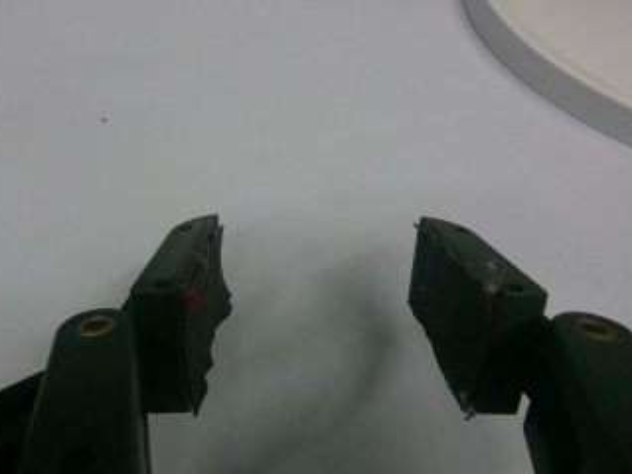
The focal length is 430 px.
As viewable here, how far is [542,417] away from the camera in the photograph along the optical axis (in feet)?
0.223

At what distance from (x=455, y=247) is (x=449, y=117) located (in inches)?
4.01

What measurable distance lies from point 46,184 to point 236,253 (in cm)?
6.9

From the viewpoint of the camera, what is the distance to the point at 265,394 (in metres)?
0.108

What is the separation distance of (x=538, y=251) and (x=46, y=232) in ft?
0.505

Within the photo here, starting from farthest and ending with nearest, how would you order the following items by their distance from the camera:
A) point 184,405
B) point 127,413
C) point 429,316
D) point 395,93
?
point 395,93
point 429,316
point 184,405
point 127,413

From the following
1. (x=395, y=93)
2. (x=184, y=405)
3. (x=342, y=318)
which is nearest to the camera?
(x=184, y=405)

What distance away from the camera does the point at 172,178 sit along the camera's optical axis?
141mm

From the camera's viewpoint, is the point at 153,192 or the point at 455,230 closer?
the point at 455,230

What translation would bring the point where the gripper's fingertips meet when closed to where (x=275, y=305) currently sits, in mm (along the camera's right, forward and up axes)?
(-11, 7, -12)

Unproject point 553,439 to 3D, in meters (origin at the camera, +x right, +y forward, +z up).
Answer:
(0.034, 0.065, -0.029)

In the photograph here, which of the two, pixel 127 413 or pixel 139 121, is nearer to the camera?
pixel 127 413

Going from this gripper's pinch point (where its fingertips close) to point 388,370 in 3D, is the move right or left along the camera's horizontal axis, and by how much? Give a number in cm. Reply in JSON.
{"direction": "right", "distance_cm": 1.9}

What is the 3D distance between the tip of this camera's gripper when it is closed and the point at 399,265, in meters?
0.032

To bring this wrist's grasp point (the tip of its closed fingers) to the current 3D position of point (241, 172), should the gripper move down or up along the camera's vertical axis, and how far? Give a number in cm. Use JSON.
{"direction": "up", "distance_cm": 3.0}

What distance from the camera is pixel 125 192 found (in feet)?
0.446

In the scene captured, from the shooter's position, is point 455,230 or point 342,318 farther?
point 342,318

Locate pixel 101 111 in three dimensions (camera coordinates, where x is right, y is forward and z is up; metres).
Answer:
(-0.081, 0.155, 0.047)

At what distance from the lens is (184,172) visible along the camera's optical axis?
143 millimetres

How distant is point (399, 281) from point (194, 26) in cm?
14.7

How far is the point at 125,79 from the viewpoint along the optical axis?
16.6 centimetres

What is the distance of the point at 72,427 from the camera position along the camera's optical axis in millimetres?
46

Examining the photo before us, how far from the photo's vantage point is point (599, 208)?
0.154 m

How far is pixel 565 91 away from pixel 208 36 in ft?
0.490

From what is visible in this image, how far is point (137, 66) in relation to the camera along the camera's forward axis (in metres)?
0.171

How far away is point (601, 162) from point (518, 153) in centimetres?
3.0

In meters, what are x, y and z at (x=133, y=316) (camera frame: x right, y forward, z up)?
(-0.030, 0.067, -0.013)
